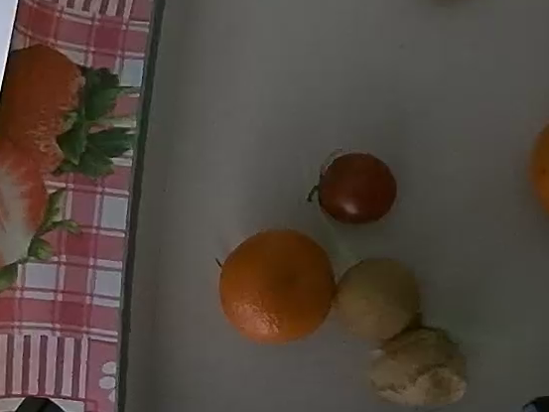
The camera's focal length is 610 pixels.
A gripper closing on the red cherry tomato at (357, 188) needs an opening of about 24mm.
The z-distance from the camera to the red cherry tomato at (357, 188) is 189mm.
